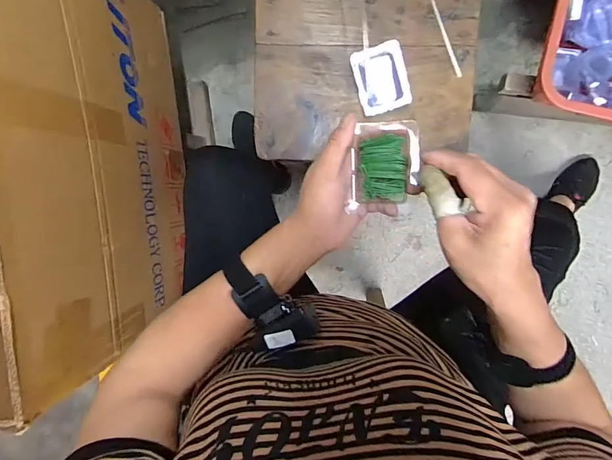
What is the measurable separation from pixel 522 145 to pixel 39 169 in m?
1.040

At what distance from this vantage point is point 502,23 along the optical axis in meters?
1.006

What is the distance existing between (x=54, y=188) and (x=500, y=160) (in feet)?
3.252

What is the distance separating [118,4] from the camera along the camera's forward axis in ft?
2.012

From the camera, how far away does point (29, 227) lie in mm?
382

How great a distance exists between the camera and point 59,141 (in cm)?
43.4

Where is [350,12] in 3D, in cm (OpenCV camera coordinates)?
(6.4, -31.0, 55.0)

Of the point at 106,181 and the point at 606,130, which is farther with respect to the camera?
the point at 606,130

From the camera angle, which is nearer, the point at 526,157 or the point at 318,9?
the point at 318,9

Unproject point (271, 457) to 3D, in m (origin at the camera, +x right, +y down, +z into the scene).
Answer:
(-0.023, 0.149, 0.253)

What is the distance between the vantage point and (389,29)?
553mm

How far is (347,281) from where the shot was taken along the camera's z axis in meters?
1.076

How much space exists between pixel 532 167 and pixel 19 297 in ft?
3.633

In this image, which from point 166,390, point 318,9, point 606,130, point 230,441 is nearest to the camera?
point 230,441

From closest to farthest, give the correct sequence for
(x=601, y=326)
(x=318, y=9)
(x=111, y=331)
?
(x=111, y=331) < (x=318, y=9) < (x=601, y=326)

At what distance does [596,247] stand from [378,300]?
609 millimetres

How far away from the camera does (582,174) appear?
3.209 ft

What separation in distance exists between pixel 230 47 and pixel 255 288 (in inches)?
33.87

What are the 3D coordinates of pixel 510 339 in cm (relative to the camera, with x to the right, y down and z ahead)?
(17.1, 9.1, 32.1)

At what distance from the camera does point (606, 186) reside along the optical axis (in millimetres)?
1004

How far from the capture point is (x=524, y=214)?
0.254 meters

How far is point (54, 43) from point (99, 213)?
0.665 ft
